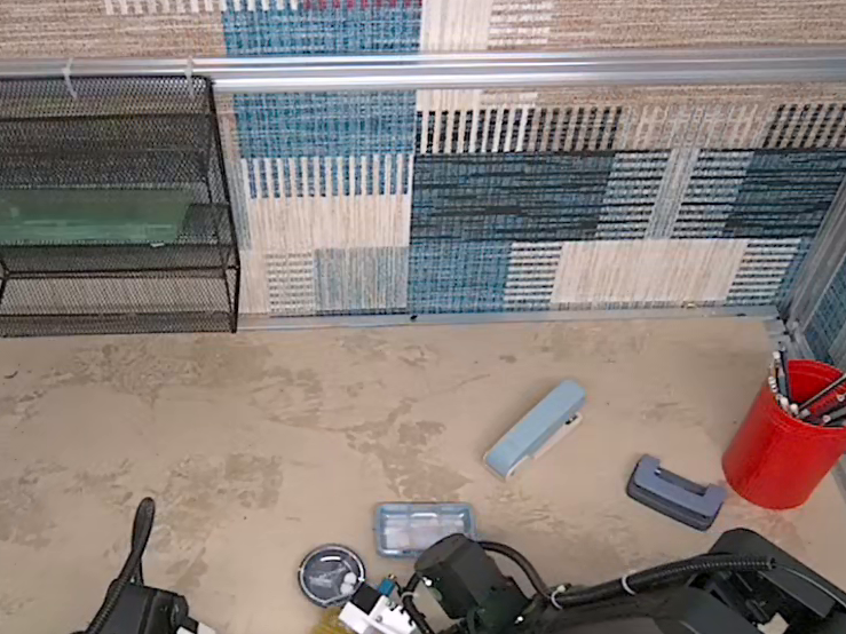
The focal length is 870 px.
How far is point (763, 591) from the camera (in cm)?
57.1
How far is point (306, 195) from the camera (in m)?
1.118
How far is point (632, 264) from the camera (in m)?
1.223
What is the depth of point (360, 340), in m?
1.215
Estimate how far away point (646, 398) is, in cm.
114.4
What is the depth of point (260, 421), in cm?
113.1
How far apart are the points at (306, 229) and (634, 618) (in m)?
0.725
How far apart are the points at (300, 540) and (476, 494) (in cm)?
22.0
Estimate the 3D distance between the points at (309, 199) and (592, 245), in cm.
39.4
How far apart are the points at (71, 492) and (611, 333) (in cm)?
75.6
